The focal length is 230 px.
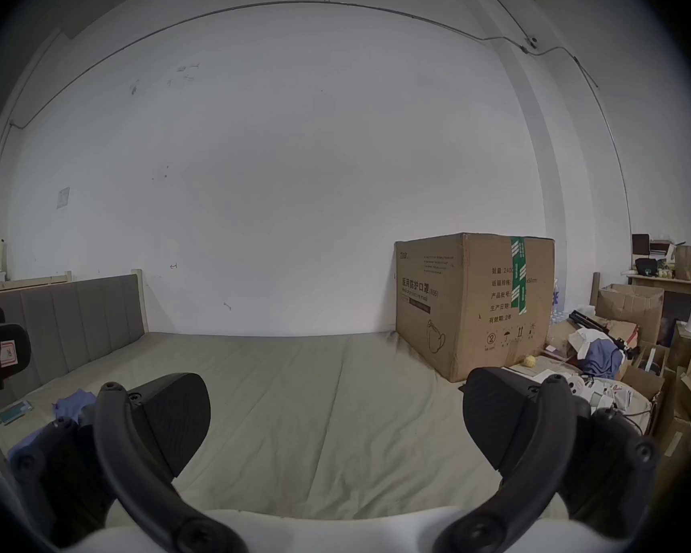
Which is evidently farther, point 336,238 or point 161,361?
point 336,238

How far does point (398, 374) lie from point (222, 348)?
0.777 metres

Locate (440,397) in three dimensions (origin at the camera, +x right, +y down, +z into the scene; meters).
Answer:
(0.285, 0.361, 0.587)

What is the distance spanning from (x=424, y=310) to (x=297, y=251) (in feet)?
2.214

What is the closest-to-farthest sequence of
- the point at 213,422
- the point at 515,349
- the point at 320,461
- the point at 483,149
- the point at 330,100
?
the point at 320,461 → the point at 213,422 → the point at 515,349 → the point at 330,100 → the point at 483,149

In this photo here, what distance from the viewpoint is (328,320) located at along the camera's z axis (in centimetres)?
119.9

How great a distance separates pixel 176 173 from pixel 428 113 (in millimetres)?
1608

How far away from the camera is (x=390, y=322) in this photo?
1256mm

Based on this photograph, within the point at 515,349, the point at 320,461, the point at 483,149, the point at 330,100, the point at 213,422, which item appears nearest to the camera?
the point at 320,461

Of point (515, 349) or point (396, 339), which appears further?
point (396, 339)

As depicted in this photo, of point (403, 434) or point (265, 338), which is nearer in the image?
point (403, 434)

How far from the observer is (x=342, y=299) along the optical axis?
120.2 cm

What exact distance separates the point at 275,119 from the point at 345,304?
3.672ft

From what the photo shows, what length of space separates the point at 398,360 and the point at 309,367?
0.352 meters

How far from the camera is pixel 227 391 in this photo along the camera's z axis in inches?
23.28

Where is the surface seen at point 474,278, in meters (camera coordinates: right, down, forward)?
(0.399, 0.010, 0.638)

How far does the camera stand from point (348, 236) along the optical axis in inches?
46.39

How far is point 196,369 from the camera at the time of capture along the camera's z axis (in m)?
0.698

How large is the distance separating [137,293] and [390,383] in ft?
4.551

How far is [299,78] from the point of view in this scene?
104.1cm

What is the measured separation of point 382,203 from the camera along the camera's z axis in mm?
1187

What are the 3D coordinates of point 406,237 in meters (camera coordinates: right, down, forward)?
(0.340, -0.212, 1.225)

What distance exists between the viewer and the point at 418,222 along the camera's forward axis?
122.7cm
